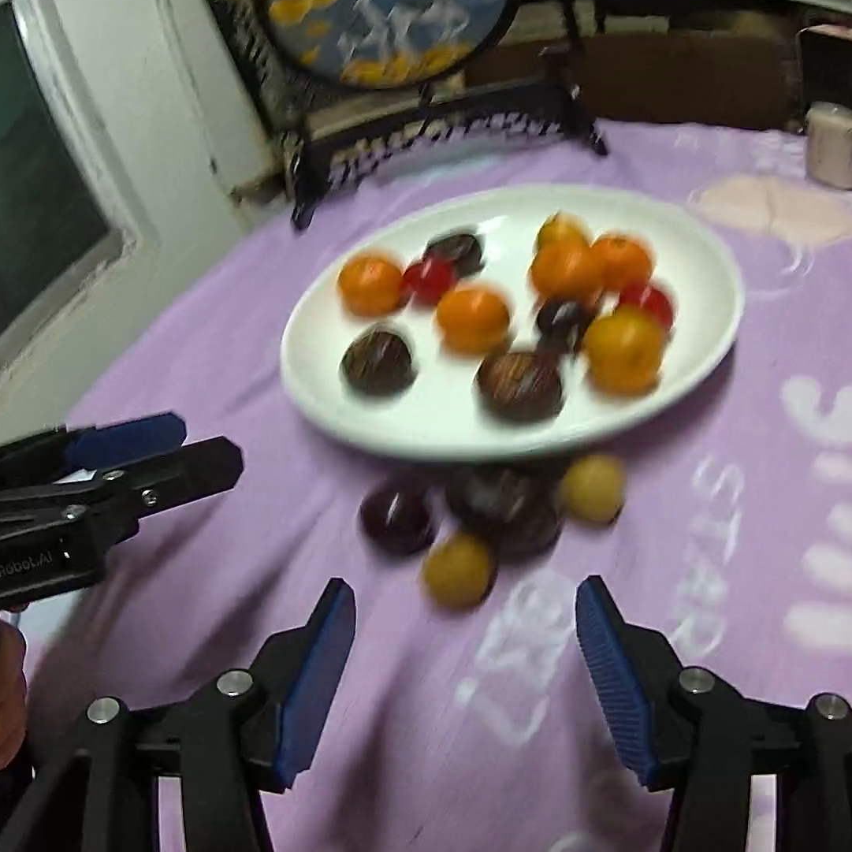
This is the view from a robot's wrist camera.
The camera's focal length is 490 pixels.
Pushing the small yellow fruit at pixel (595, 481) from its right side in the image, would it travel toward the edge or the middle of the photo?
the middle

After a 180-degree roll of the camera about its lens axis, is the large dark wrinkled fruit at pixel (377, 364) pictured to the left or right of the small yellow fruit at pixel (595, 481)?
right

